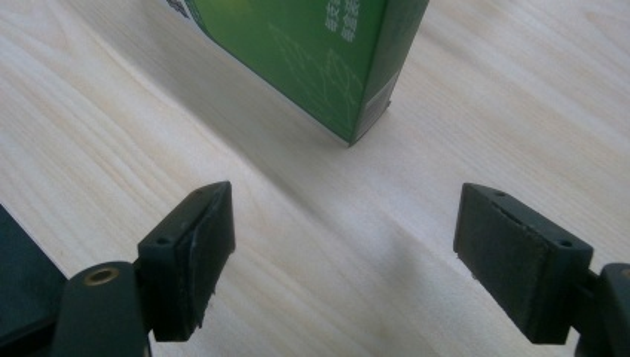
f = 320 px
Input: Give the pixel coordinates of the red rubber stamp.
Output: I can't find the red rubber stamp in this picture.
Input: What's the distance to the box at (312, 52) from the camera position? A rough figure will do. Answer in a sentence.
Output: That's 11 centimetres.
